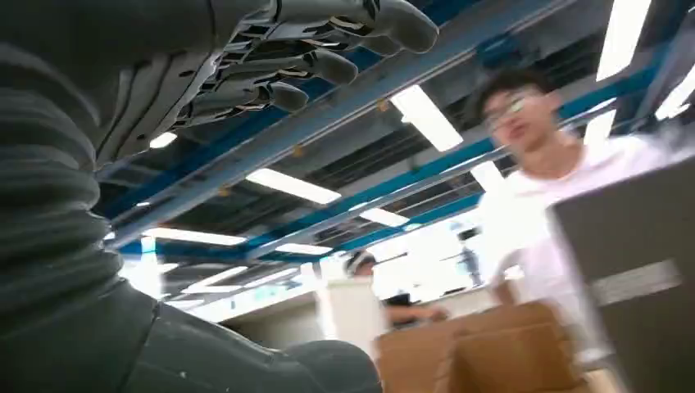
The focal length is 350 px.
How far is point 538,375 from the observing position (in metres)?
0.304

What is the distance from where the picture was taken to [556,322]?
30.8cm

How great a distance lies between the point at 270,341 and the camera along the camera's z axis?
0.808 metres

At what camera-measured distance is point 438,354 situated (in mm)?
365

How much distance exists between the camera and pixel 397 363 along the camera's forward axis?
382 mm

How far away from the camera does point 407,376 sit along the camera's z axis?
1.231ft

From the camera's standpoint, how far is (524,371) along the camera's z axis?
311 mm
